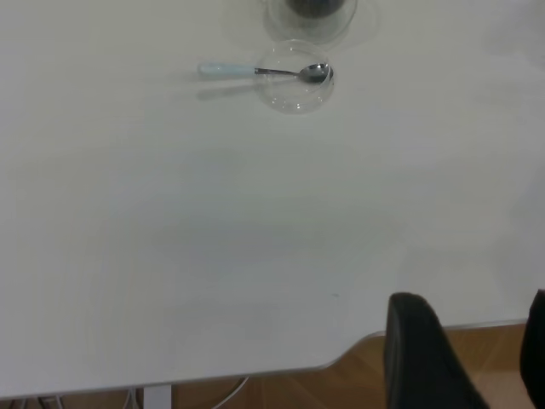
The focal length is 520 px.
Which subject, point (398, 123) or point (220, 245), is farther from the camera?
point (398, 123)

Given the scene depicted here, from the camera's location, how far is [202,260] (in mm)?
491

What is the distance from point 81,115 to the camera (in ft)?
1.816

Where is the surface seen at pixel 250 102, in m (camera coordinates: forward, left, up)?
(0.566, 0.030, 0.117)

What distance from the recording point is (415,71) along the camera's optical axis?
0.589 m

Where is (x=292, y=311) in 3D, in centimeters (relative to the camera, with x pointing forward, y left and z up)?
(47.4, -1.3, -9.2)

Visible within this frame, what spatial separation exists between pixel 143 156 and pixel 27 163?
0.114 meters

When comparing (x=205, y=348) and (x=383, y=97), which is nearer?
(x=205, y=348)

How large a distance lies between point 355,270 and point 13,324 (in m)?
0.310

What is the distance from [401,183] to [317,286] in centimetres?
14.0

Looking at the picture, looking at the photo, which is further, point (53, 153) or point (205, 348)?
point (53, 153)

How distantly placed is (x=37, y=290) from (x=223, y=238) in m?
0.173

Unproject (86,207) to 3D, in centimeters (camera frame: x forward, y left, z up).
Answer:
(51.0, 18.6, 0.3)

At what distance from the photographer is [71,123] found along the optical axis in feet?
1.801

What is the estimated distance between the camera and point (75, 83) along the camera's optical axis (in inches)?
22.44

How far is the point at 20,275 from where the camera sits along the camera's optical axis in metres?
0.481

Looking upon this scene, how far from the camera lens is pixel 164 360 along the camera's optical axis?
1.487 feet

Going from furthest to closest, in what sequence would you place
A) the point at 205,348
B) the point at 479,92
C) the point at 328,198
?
1. the point at 479,92
2. the point at 328,198
3. the point at 205,348

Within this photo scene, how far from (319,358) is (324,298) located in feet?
0.175

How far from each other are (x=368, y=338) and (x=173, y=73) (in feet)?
1.145

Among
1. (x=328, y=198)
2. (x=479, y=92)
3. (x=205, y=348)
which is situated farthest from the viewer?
(x=479, y=92)

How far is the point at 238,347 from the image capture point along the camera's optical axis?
0.459 meters

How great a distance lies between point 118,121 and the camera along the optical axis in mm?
552
